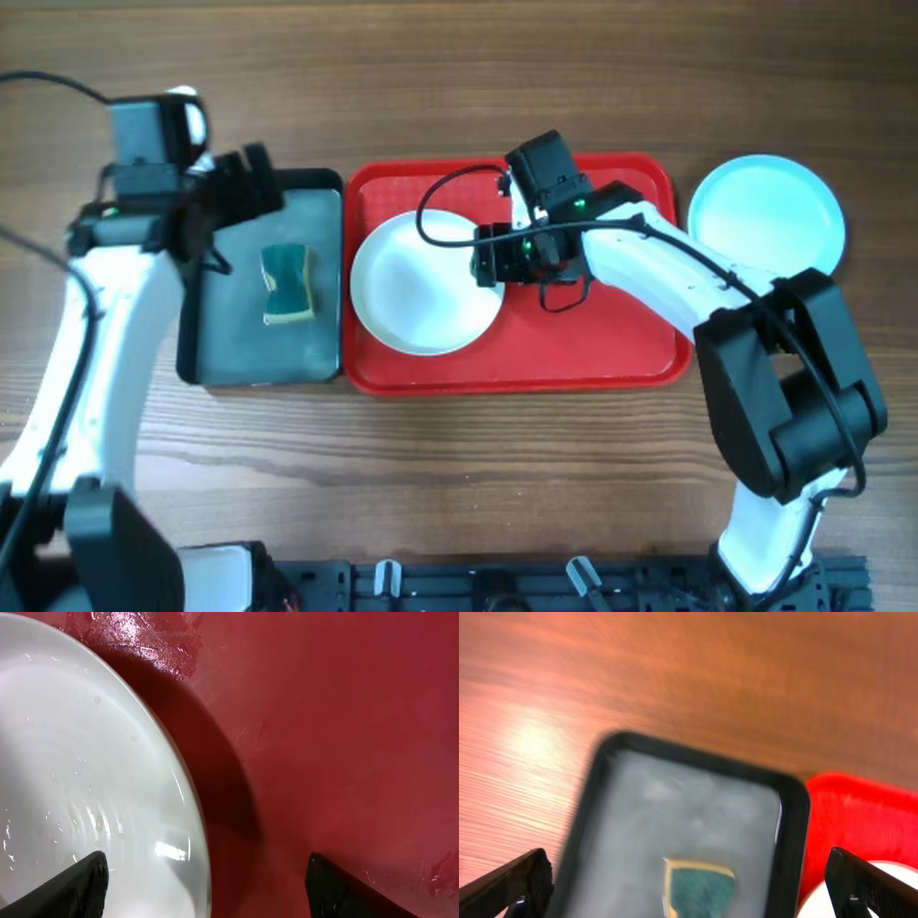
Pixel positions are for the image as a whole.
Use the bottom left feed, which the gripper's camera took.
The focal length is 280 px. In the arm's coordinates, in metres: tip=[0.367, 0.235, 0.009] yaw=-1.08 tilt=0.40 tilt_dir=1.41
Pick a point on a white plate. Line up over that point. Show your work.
White plate: at (49, 782)
Spot straight below the gripper: (220, 843)
Error right in the image ≈ -0.075 m
Error up in the image ≈ 0.022 m
Image right, in the arm's axes = (cos(yaw), sin(yaw)) = (cos(-1.08), sin(-1.08)) = (0.471, -0.882)
Image up, in the arm's axes = (-sin(yaw), cos(yaw)) = (0.882, 0.471)
Move = error right × image right + error up × image up = -0.075 × (0.471, -0.882) + 0.022 × (0.882, 0.471) = (-0.016, 0.077) m
Goal = tip + move = (0.367, 0.235) + (-0.016, 0.077) = (0.351, 0.312) m
Length of the move = √((-0.016)² + 0.077²) = 0.079 m
Lined up before the move (within 0.02 m)? 0.079 ≥ 0.02, so no
